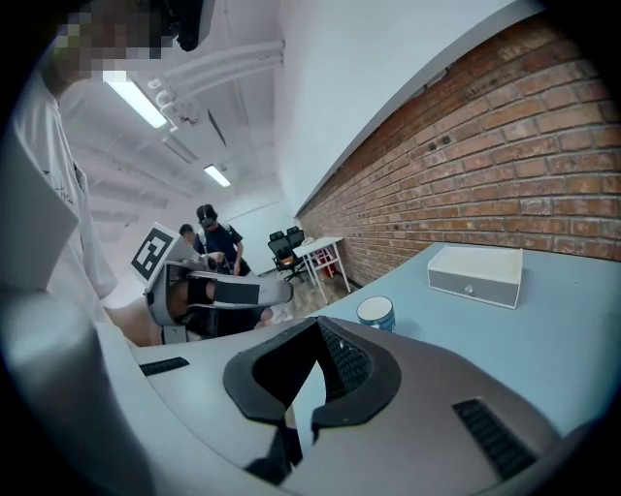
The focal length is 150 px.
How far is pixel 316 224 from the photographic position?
2.619 metres

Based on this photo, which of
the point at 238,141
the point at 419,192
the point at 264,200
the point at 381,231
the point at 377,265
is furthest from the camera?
the point at 264,200

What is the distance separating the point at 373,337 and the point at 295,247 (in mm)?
3358

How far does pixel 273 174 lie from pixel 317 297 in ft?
12.258

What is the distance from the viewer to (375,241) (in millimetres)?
1140

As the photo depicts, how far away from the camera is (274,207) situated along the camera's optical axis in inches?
161.47

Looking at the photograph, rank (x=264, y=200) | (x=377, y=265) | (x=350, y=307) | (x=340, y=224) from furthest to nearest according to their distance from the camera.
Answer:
(x=264, y=200)
(x=340, y=224)
(x=377, y=265)
(x=350, y=307)

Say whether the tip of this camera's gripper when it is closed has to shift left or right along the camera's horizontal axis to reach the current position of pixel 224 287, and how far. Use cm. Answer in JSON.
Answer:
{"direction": "left", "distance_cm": 8.1}

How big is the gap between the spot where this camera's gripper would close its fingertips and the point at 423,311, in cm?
35.7

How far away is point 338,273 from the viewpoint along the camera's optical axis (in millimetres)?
2534

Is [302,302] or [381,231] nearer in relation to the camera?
[381,231]

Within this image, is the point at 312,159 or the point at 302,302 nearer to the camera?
the point at 312,159

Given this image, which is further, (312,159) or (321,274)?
(321,274)

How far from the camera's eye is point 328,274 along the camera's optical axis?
254.5 centimetres

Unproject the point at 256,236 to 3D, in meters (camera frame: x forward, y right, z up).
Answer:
(4.020, -1.739, 0.277)

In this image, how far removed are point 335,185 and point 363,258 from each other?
2.592ft

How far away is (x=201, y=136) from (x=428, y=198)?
3131 millimetres

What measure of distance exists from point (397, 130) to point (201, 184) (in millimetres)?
4460

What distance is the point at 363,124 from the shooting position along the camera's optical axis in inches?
22.80

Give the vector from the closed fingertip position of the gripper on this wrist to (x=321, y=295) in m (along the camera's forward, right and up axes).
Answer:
(1.948, 0.070, -0.664)

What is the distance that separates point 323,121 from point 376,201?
27.04 inches

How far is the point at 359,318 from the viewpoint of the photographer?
0.275 m

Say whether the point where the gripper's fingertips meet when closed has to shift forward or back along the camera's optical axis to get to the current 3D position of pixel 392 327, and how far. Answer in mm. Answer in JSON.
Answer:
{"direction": "forward", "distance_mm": 152}

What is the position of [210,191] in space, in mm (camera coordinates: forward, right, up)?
(3599, -3145, 1623)

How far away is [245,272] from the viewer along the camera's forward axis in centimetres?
145.5

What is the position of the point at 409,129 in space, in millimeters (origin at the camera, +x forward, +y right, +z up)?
(492, 419, 532)

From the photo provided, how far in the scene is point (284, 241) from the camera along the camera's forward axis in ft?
10.481
